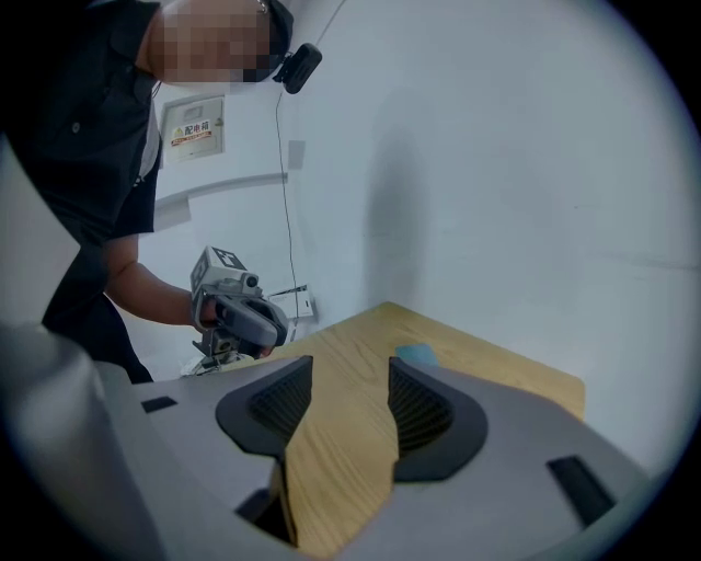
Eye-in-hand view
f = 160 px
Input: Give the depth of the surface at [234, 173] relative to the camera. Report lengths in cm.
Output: 79.6 cm
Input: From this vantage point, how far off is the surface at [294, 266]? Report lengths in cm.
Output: 112.9 cm
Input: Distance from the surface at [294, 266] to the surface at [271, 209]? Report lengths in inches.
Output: 16.4 in
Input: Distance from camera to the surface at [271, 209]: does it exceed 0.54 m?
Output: Yes
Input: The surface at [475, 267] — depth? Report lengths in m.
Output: 0.312 m
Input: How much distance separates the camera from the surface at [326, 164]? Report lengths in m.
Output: 0.690 m
